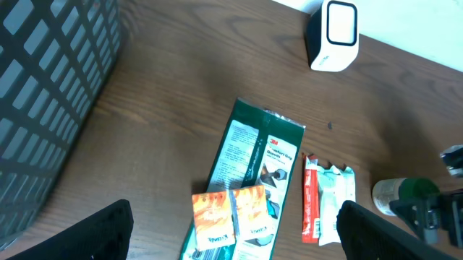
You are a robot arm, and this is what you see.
Operator: Viewing this photo on a small screen that starts at the top and scrolls down, which of the green packet seen at (255, 161) or the red packet seen at (311, 224) comes into view last?
Robot: the red packet
Operator: Would it be wrong to say the gripper is to the left of the red packet seen at (311, 224) in the wrist camera image?
Robot: no
Operator: Compared with the spot now at the image centre, does the red packet seen at (311, 224) slip out of the picture earlier or later when the camera turns left?
Robot: earlier
